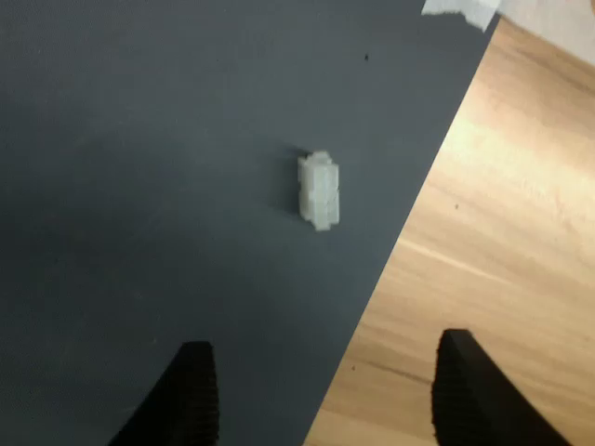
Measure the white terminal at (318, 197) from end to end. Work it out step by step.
Physical size ~ 3.3 cm
Edge pixels: (317, 151), (320, 229)
Size in the image = sqrt((320 - 317)**2 + (229 - 151)**2) = 78 px
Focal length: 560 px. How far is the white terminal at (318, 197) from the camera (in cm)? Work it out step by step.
Distance = focal length * physical size / size in the image = 560 * 3.3 / 78 = 23.7 cm
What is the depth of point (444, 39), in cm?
24.0
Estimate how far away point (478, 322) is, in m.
0.277
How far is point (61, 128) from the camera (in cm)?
21.5
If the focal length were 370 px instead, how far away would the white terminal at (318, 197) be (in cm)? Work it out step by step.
Distance = focal length * physical size / size in the image = 370 * 3.3 / 78 = 15.7 cm
